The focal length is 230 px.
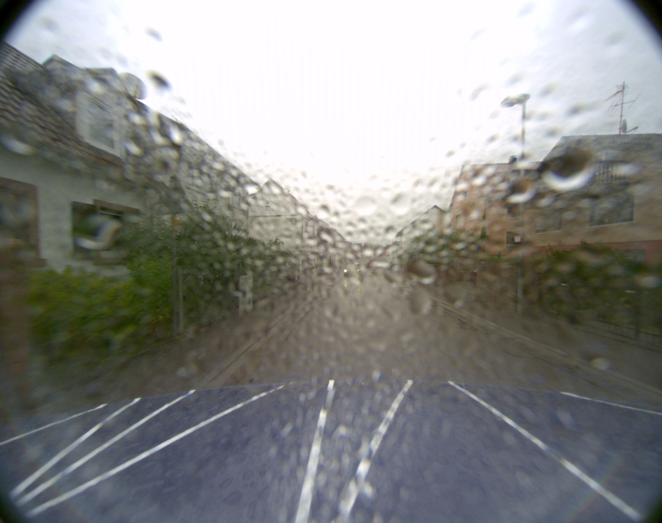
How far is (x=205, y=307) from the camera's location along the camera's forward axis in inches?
265

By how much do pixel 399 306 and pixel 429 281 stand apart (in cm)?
775

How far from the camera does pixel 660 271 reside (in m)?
5.51

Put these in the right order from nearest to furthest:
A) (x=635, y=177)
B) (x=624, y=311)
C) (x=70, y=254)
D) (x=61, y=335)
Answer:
(x=61, y=335)
(x=70, y=254)
(x=624, y=311)
(x=635, y=177)

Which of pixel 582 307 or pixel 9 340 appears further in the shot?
pixel 582 307

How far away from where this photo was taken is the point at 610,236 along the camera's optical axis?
460 inches

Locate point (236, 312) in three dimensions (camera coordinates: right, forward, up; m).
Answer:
(-2.89, 6.98, -1.47)

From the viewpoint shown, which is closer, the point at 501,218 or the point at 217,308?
the point at 217,308

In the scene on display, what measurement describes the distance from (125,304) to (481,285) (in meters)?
10.7

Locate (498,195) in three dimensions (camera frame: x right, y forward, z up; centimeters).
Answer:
(1619, 2266, 666)

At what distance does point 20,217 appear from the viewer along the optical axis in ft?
13.7

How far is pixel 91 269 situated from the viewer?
5363 mm

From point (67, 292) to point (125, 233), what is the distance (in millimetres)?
2289

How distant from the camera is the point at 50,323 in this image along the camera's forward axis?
3237 mm

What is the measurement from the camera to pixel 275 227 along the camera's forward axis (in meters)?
25.1

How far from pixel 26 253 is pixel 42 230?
52 cm

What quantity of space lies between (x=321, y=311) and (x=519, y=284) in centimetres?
615

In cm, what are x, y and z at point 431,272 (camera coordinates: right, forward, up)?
(639, 1494, -56)

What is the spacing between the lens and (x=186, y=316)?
542 cm

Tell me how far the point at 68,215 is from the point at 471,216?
30.7m

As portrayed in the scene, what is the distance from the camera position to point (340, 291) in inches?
509

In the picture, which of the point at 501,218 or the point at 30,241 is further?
the point at 501,218

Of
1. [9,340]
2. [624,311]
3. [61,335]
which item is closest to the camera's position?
[9,340]
